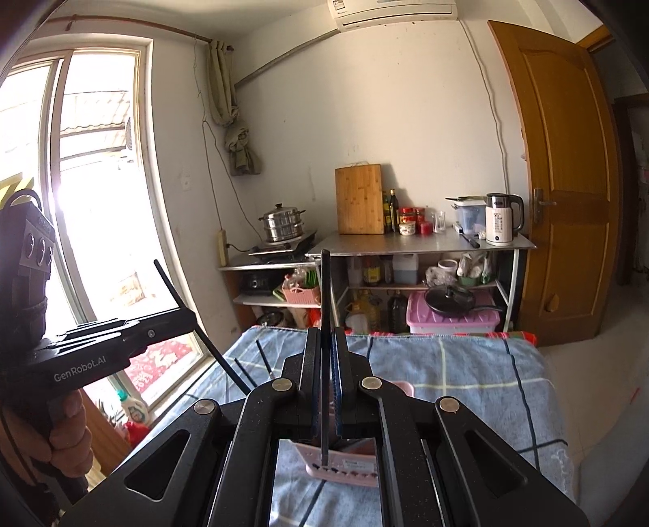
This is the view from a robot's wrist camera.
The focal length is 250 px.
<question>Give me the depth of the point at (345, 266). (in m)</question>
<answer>Roughly 1.63 m.</answer>
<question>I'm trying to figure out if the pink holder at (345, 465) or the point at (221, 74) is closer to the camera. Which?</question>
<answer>The pink holder at (345, 465).</answer>
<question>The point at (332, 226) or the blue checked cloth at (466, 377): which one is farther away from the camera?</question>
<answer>The point at (332, 226).</answer>
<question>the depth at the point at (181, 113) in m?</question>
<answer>Roughly 1.15 m.</answer>
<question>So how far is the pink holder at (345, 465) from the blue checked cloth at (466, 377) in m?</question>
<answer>Roughly 0.30 m.</answer>
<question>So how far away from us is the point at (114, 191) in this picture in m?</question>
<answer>Roughly 2.05 m.</answer>
